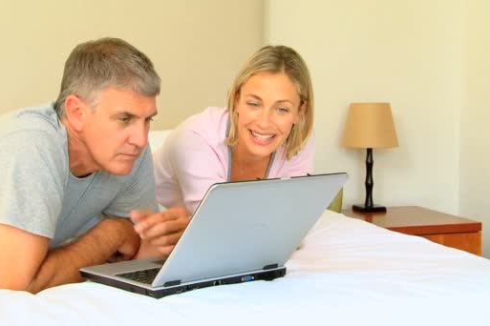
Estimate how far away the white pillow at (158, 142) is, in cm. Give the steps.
Edges: (166, 129), (152, 152)
Physical span ≈ 9.2 cm
Span in the image = √((166 − 152)² + (152 − 129)²) = 27 px
Focal length ≈ 690 px
Depth = focal length × physical span / span in the image = 690 × 9.2 / 27 = 235.1 cm
